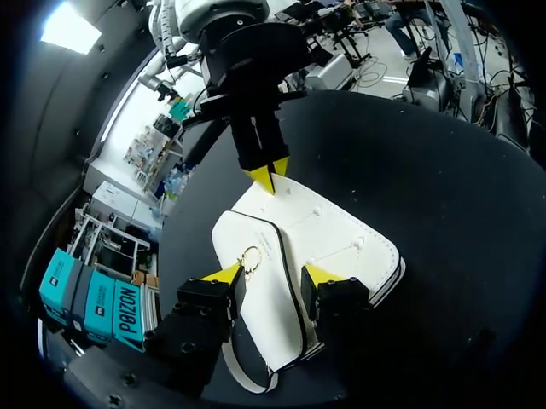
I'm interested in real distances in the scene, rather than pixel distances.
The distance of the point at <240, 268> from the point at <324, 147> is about 7.7 inches.
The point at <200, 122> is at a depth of 5.4 inches.
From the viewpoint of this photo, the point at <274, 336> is 4.3 inches away.
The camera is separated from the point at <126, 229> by 113.8 inches.
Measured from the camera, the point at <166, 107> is 145.5 inches away.
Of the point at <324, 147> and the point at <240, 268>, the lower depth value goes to the point at <240, 268>.
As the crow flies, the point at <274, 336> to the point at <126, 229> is 165.3 inches.
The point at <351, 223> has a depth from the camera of 4.5 inches.
